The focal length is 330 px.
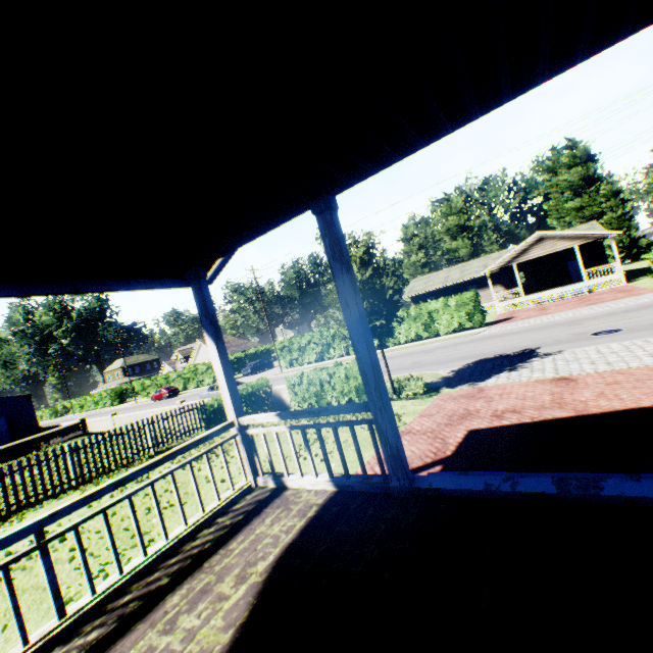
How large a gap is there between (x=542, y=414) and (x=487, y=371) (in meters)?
5.96

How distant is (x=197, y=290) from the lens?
505 cm

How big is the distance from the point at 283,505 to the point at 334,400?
9.74 m

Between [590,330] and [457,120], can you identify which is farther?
[590,330]

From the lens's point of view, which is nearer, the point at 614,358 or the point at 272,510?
the point at 272,510

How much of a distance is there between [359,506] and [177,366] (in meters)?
70.3

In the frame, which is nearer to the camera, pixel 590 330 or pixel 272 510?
pixel 272 510

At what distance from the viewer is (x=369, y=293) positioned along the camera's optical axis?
1137 cm

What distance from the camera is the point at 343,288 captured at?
3.71 m

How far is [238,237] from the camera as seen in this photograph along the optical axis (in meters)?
4.22

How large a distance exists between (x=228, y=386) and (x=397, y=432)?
2671mm

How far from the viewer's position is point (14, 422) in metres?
28.7

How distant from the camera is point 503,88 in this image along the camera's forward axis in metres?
2.56

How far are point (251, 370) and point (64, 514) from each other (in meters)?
40.7

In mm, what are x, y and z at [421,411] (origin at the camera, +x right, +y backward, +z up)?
(2940, -10062, -2626)

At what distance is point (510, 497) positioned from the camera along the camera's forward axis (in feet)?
10.3

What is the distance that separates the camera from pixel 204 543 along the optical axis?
152 inches

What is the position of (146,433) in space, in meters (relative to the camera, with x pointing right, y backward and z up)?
(-6.46, -11.71, -3.82)

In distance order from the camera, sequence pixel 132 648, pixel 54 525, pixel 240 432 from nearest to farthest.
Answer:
pixel 132 648 → pixel 240 432 → pixel 54 525

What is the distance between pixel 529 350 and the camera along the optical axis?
48.4 feet

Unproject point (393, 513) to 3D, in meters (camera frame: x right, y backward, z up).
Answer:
(0.70, -3.42, -1.96)

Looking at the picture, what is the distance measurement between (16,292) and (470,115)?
16.5ft

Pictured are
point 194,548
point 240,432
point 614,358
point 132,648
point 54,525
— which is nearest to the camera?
point 132,648
